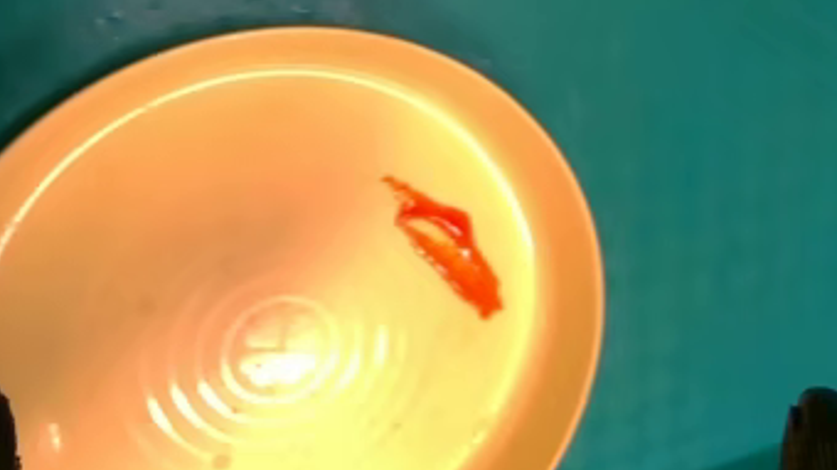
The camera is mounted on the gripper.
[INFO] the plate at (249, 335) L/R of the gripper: Left.
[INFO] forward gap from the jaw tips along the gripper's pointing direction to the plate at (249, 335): 4.1in.
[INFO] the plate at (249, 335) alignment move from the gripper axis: 1.6in to the left and 2.9in down.
